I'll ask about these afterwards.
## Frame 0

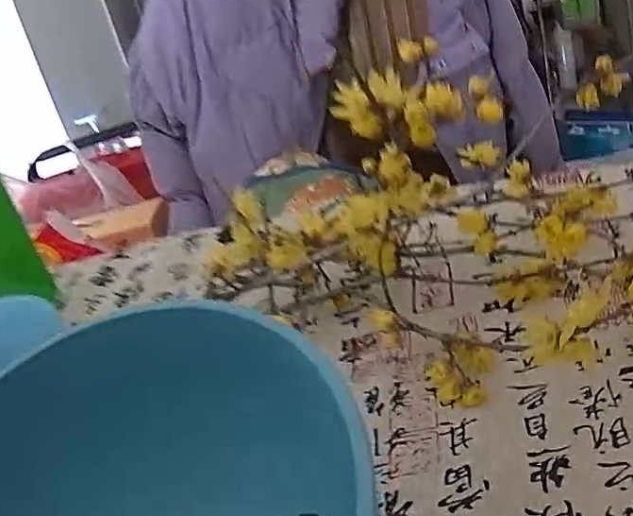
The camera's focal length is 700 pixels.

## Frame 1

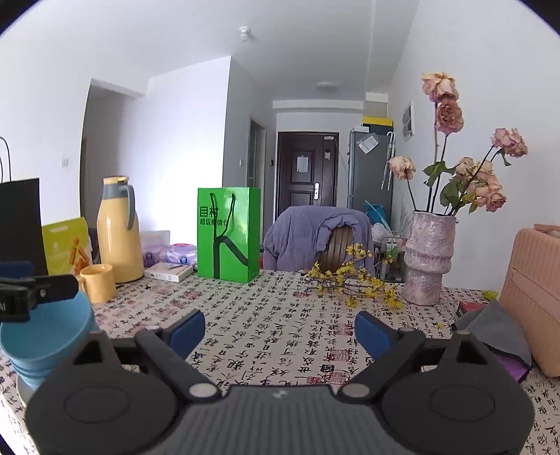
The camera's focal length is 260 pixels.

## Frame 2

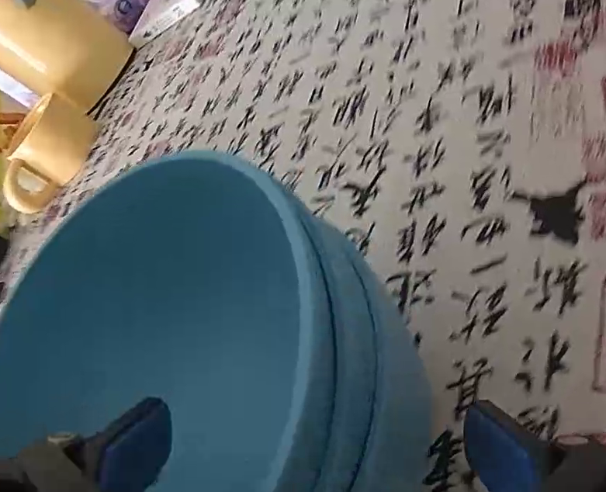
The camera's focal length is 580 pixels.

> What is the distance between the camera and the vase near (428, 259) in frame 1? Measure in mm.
Looks like 581 millimeters.
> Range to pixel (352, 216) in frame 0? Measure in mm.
Close to 332 millimeters.
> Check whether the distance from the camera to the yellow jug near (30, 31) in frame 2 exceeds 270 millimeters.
yes
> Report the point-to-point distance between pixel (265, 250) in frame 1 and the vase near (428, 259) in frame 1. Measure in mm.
They're about 1007 millimeters apart.
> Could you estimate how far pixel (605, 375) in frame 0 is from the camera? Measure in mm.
Depth: 295 millimeters.
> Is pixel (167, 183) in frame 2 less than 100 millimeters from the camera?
no
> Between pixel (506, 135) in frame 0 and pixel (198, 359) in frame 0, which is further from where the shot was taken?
Pixel (506, 135) in frame 0, by depth.
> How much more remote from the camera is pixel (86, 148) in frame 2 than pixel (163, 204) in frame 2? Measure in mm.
459 millimeters behind.
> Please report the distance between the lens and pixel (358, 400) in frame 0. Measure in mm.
327 millimeters.
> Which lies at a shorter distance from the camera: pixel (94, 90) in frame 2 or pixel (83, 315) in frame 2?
Pixel (83, 315) in frame 2 sits closer.
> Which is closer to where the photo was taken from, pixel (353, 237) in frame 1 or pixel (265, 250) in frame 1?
That's pixel (353, 237) in frame 1.
